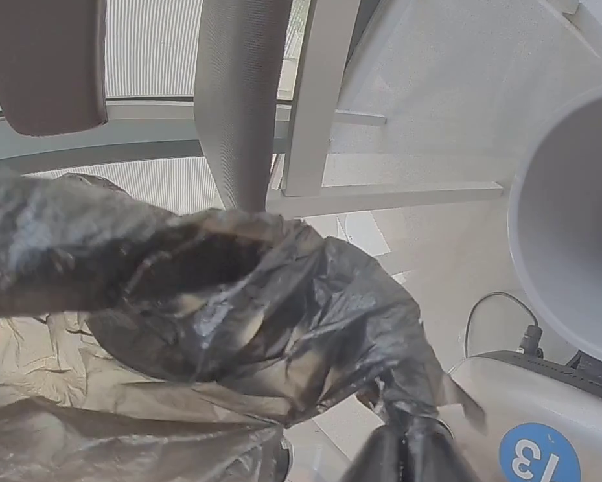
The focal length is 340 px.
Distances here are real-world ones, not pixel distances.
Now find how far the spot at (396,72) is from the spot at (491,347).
It comes to 64.5cm.
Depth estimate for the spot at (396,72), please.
Somewhere near 71.1cm.
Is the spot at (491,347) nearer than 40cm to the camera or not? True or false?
False
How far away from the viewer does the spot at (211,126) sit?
It's about 39.8cm away.
